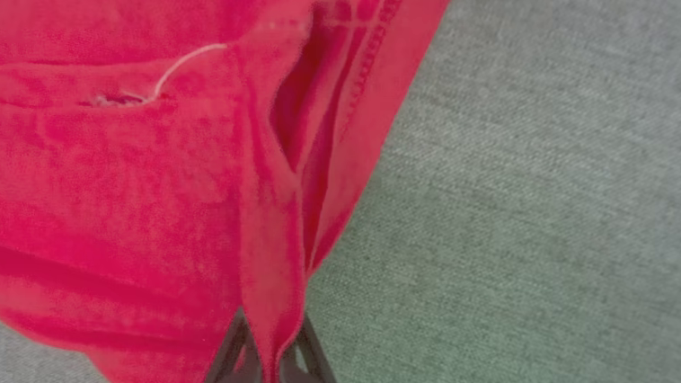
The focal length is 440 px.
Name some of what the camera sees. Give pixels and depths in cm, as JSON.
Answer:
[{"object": "garment", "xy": [4, 138], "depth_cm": 11.3}]

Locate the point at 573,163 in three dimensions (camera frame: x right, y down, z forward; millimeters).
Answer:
(54, -6, 114)

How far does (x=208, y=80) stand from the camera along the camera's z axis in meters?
0.111

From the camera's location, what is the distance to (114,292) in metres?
0.113

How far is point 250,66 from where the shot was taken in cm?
10.9

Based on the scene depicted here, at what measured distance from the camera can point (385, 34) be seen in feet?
0.358

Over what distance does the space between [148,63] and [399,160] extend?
0.069m

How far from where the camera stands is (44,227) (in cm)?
11.4

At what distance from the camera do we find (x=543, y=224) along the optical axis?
0.114 meters

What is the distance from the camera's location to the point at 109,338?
112 millimetres

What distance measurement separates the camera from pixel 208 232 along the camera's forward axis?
0.365 feet

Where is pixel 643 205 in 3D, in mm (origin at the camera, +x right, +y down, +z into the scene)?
(69, 4, 114)

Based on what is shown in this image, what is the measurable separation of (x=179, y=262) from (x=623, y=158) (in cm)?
11.0

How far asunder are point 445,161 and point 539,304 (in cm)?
4.1
